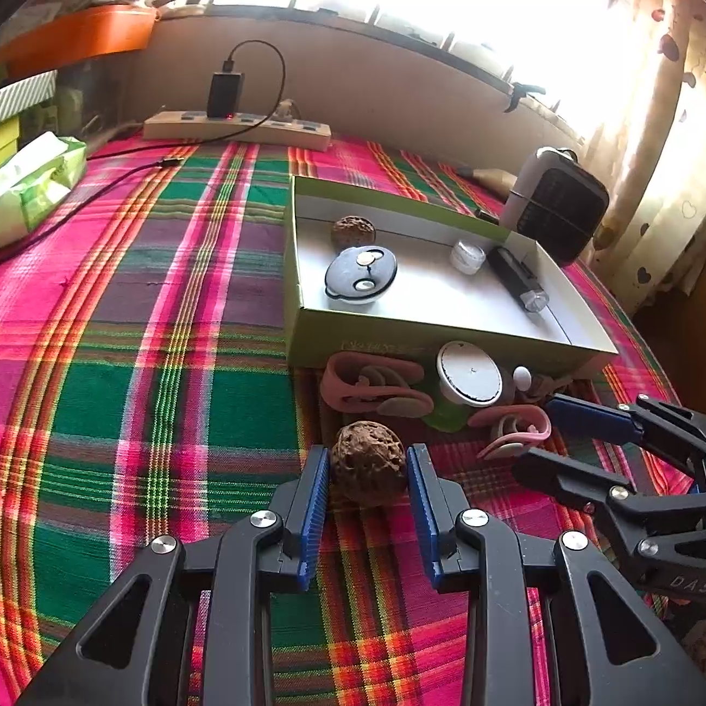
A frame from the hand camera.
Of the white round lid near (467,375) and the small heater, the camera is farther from the small heater.
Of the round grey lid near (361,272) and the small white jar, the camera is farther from the small white jar.
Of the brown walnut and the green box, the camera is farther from the green box.
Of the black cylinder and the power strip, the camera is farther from the power strip.
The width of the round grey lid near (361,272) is 0.040 m.
